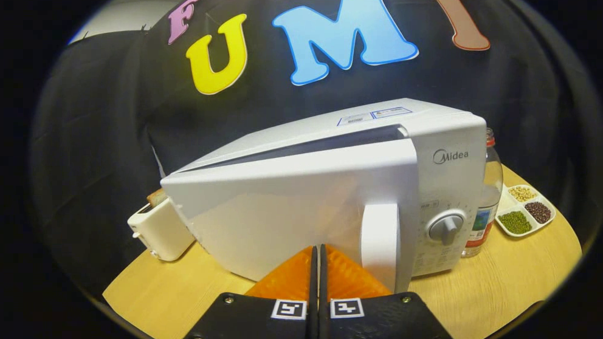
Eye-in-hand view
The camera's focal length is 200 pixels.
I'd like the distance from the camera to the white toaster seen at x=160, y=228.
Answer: I'd estimate 0.390 meters.
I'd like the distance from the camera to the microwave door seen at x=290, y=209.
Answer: I'd estimate 0.136 meters.
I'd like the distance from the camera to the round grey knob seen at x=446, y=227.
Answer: I'd estimate 0.132 meters.
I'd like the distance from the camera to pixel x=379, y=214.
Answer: I'd estimate 0.104 meters.
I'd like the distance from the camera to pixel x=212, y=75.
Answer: I'd estimate 0.575 meters.
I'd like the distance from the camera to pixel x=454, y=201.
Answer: I'd estimate 0.125 meters.
